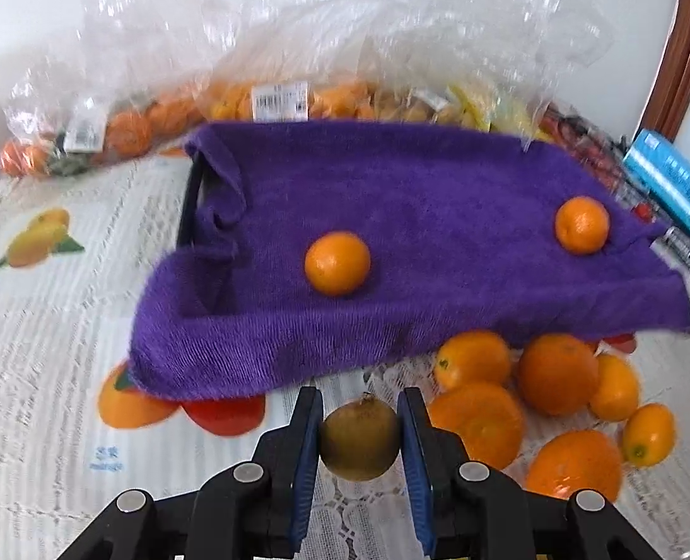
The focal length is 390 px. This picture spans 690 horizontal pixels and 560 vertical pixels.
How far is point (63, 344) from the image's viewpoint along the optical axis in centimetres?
16.6

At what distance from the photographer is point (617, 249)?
258mm

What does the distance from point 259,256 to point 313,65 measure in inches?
8.06

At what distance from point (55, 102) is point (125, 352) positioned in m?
0.230

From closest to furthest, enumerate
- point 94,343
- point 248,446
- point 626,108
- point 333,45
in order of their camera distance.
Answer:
point 248,446, point 94,343, point 333,45, point 626,108

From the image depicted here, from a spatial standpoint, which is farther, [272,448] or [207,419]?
[207,419]

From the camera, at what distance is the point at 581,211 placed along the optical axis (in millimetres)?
245

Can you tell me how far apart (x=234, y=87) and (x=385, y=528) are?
1.193 ft

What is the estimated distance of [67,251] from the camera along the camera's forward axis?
0.706 ft

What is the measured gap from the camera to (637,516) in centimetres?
12.3

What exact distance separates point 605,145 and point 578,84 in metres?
0.166

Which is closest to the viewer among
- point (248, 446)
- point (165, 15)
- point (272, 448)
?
point (272, 448)

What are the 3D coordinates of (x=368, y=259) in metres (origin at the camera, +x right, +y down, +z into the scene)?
(0.012, -0.011, 0.198)

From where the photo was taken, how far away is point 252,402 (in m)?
0.162

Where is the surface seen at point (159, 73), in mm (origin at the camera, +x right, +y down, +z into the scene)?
(-134, -150, 227)

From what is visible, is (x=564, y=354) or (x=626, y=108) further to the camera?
(x=626, y=108)

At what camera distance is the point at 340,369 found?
0.542 ft

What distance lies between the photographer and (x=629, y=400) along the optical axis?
0.494 ft

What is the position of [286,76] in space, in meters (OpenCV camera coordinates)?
(-0.056, -0.189, 0.322)

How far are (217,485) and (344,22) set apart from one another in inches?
13.28

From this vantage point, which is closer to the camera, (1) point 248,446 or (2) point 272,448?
(2) point 272,448

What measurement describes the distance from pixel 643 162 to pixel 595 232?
0.251 metres

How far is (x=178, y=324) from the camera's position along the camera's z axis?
14.1 cm
